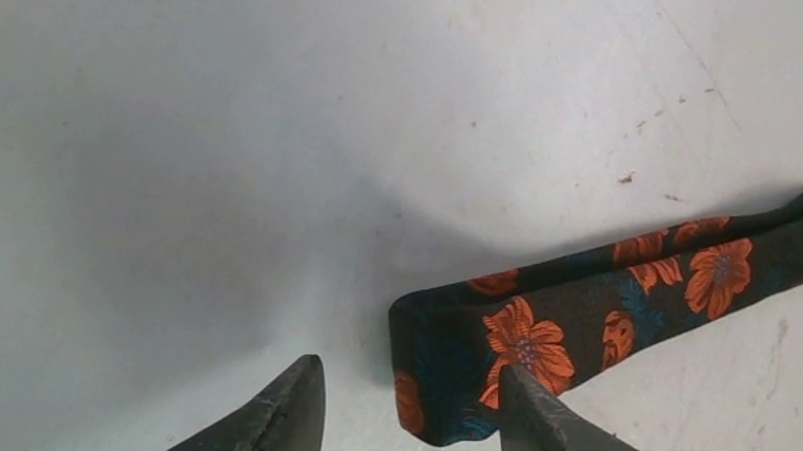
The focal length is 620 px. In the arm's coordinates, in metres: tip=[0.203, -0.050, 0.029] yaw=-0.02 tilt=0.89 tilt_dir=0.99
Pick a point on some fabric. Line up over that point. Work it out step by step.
Fabric: at (563, 316)
Spot straight below the gripper: (356, 355)
Offset right in the image ≈ 0.058 m
Offset up in the image ≈ 0.009 m
Image right, in the arm's axes = (cos(yaw), sin(yaw)) = (cos(-0.02), sin(-0.02)) = (1.000, -0.020)
Image up, in the arm's axes = (-sin(yaw), cos(yaw)) = (0.020, 1.000)
Move = offset right × image right + offset up × image up = 0.058 × (1.000, -0.020) + 0.009 × (0.020, 1.000) = (0.058, 0.008) m
New position = tip + move = (0.203, -0.050) + (0.058, 0.008) = (0.261, -0.042) m
Length of the move = √(0.058² + 0.008²) = 0.059 m
Lined up before the move (within 0.02 m)? 0.059 ≥ 0.02, so no
